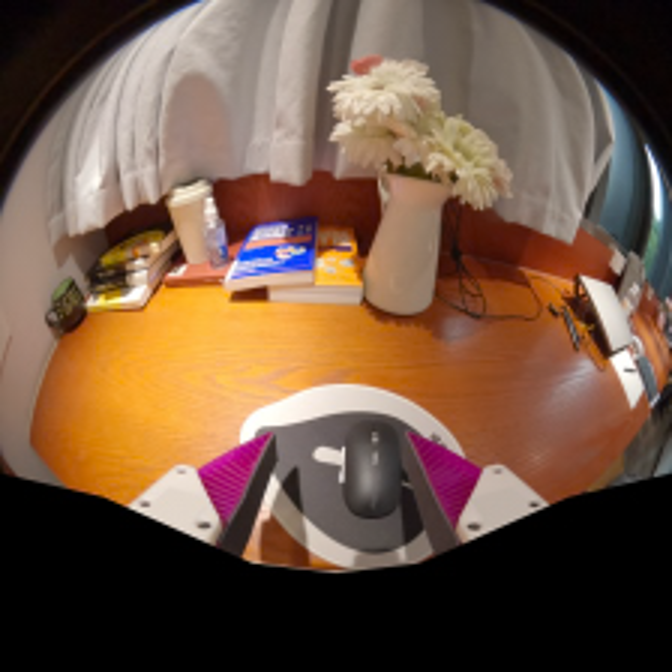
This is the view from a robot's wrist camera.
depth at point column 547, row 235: 20.0 in.
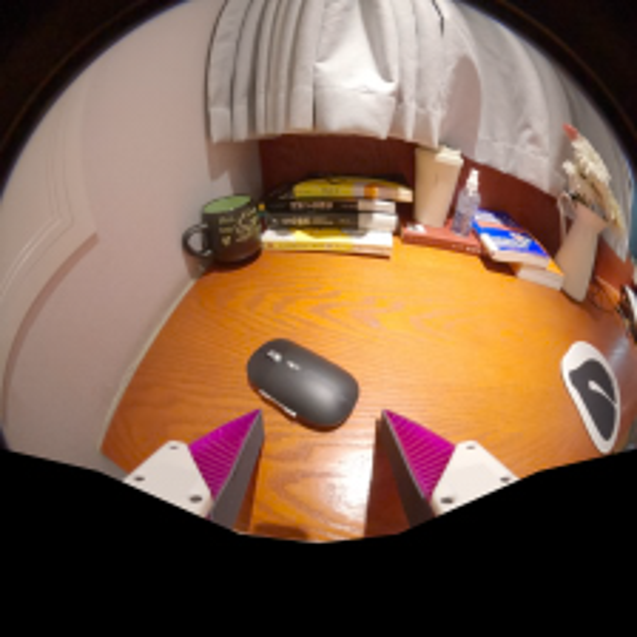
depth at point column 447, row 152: 12.0 in.
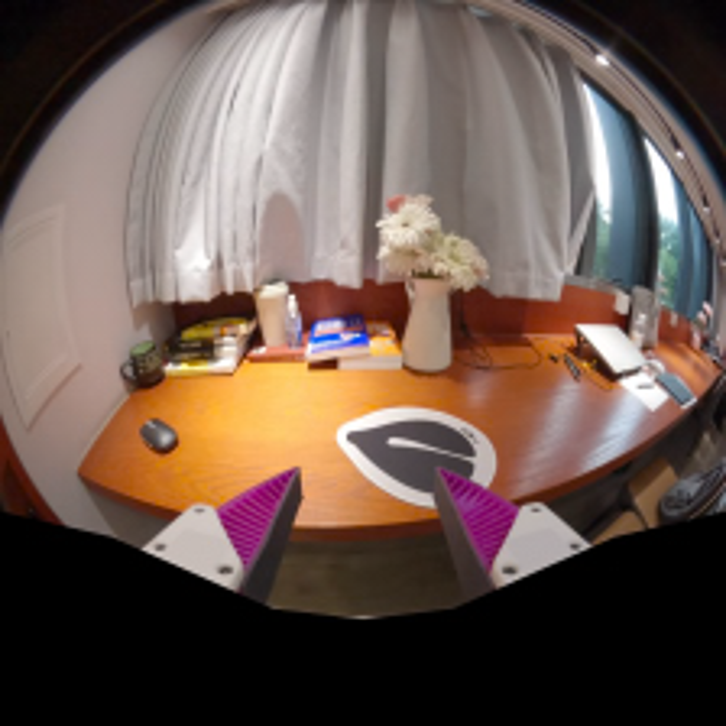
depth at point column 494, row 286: 25.9 in.
